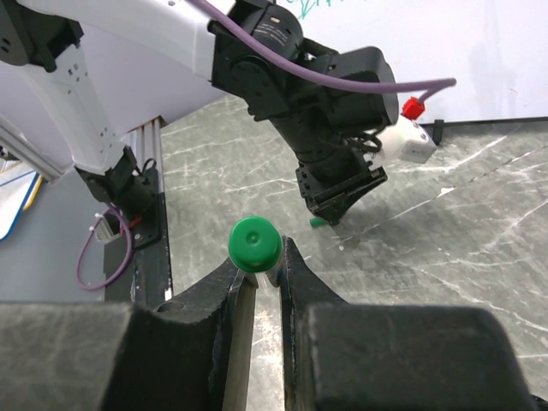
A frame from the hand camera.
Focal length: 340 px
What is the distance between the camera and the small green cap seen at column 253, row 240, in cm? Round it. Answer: 10 cm
